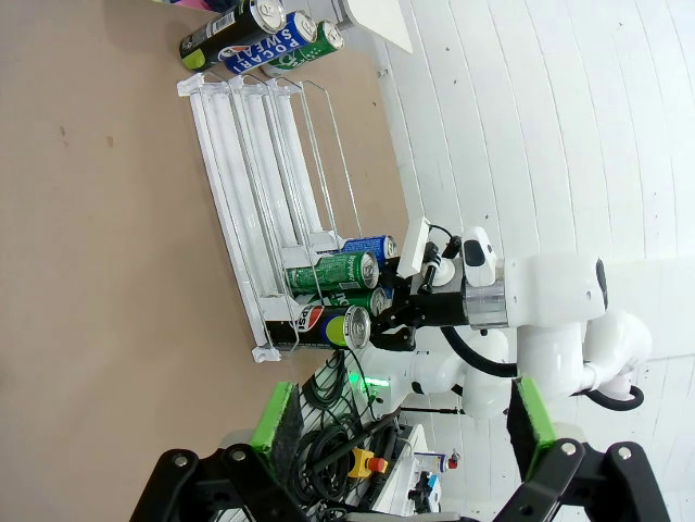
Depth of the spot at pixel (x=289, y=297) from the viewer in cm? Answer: Depth: 52.2 centimeters.
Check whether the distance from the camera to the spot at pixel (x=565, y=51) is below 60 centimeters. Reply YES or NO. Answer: NO
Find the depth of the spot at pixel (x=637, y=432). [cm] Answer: Depth: 179.9 centimeters.
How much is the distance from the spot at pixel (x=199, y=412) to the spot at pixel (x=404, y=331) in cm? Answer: Around 27.7 centimeters.
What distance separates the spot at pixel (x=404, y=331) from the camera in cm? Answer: About 50.2 centimeters from the camera.
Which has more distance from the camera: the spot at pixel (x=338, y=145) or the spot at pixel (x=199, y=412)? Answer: The spot at pixel (x=338, y=145).
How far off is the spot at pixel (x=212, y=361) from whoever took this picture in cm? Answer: Somewhere near 45.3 centimeters.
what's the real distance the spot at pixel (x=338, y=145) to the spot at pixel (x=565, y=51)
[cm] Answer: Around 142.1 centimeters, point to point.
